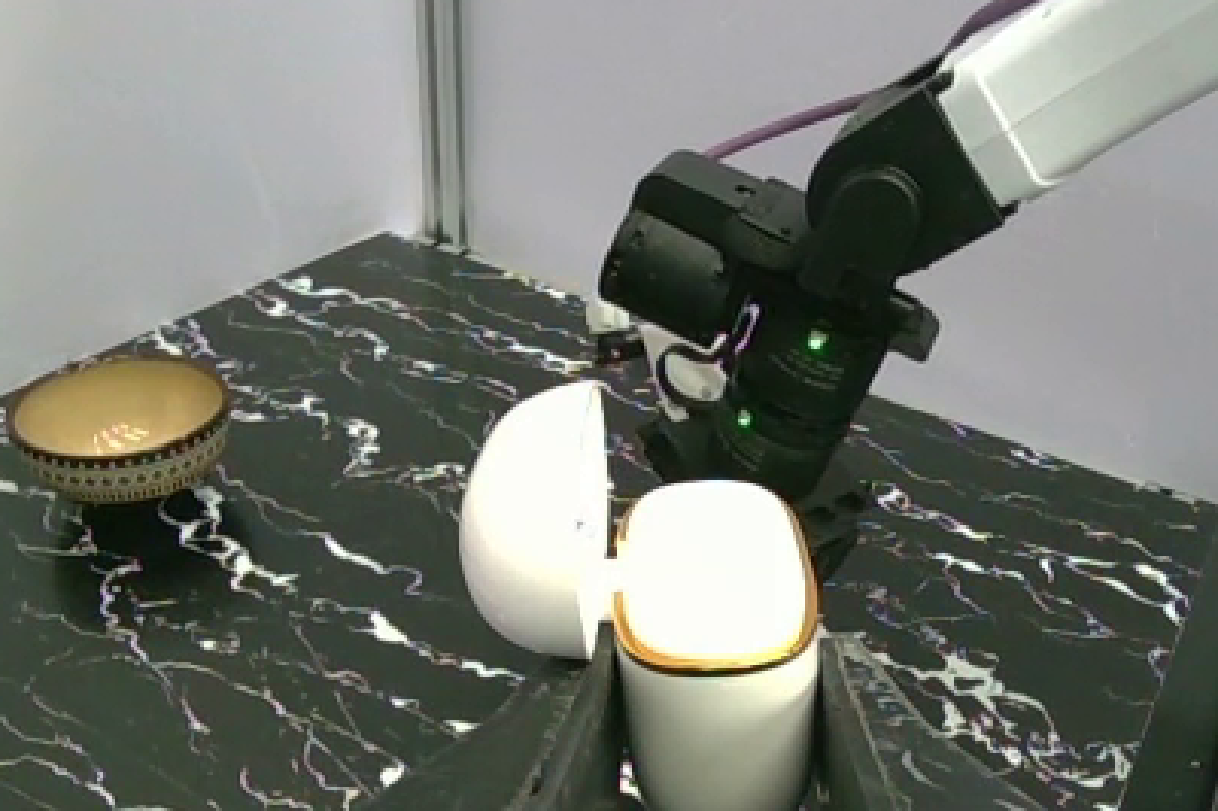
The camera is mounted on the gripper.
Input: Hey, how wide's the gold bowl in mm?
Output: 107 mm.
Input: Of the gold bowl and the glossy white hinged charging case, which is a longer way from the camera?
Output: The gold bowl.
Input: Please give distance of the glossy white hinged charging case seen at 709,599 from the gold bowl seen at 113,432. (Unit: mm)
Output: 638 mm.
